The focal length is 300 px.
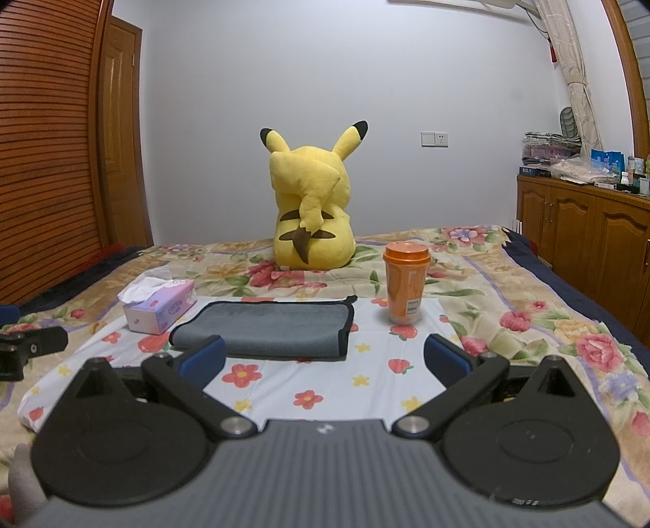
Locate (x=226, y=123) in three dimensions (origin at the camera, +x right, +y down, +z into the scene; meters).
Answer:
(-0.637, -0.907, 1.687)

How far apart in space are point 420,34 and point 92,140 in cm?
186.3

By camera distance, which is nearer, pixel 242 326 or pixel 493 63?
pixel 242 326

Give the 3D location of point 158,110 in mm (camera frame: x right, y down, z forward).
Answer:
(-1185, -1092, 1667)

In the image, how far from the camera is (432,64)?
1469 millimetres

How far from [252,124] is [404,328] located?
5.411 feet

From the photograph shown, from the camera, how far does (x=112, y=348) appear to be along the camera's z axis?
0.442 metres

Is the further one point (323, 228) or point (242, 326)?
point (323, 228)

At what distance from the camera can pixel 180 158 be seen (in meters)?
1.776

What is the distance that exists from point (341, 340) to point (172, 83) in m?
2.101

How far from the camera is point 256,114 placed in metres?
1.662

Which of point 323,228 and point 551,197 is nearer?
point 323,228

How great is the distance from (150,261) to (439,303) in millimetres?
919

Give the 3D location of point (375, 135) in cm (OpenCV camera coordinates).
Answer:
(29.3, -77.6, 166.4)

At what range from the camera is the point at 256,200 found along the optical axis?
6.052 feet

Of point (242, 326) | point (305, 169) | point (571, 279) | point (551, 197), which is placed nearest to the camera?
point (242, 326)

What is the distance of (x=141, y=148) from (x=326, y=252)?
1822 millimetres

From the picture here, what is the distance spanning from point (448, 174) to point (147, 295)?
1731 millimetres

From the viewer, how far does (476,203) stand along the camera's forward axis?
1735 millimetres

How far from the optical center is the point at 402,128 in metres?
1.633

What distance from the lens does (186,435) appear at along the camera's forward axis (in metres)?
0.050

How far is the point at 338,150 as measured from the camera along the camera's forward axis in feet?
2.904

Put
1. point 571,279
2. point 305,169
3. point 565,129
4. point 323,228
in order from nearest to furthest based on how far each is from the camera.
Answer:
1. point 305,169
2. point 323,228
3. point 571,279
4. point 565,129
